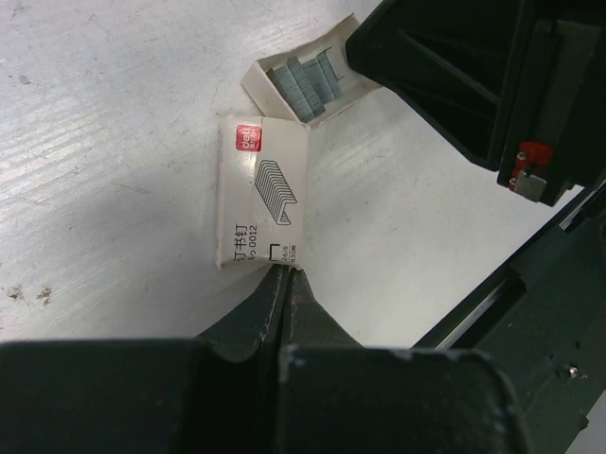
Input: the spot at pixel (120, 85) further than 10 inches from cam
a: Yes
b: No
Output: b: No
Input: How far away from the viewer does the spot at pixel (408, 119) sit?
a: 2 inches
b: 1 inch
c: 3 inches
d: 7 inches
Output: d: 7 inches
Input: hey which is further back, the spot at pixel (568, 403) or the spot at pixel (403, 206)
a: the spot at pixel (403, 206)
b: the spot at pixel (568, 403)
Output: b: the spot at pixel (568, 403)
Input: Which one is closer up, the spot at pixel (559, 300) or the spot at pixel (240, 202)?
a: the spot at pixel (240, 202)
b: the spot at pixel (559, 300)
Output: a: the spot at pixel (240, 202)
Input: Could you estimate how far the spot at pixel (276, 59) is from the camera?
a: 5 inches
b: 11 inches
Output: a: 5 inches
